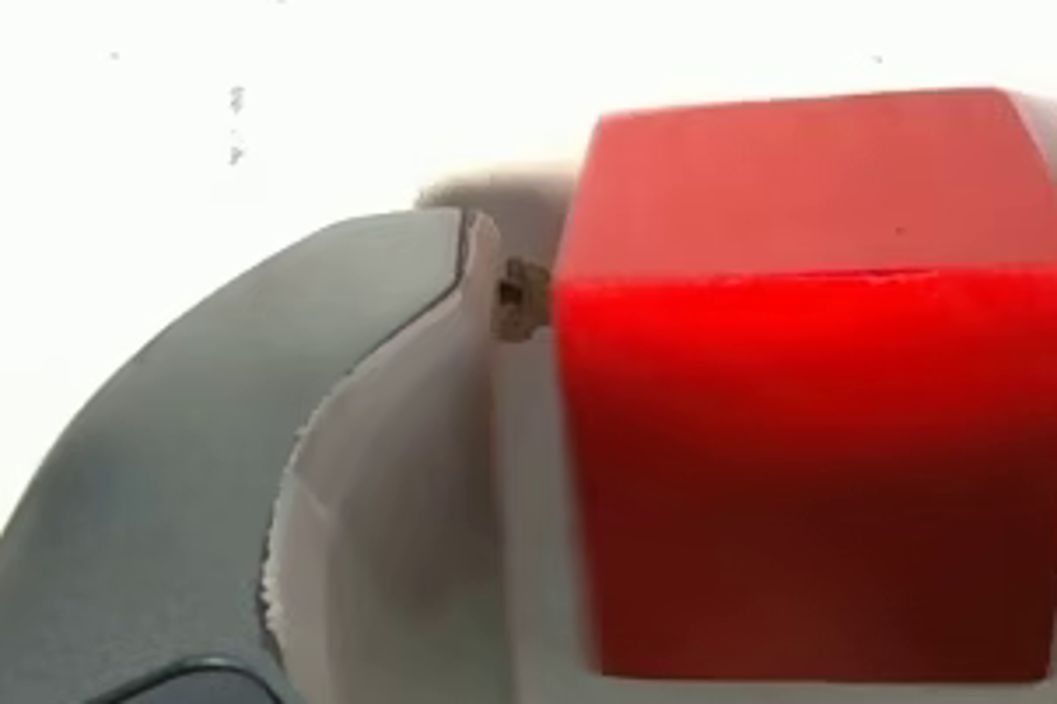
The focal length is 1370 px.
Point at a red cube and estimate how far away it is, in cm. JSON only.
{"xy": [820, 439], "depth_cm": 10.5}
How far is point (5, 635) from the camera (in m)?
0.079
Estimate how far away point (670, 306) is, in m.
0.103
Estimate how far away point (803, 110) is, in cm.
13.0
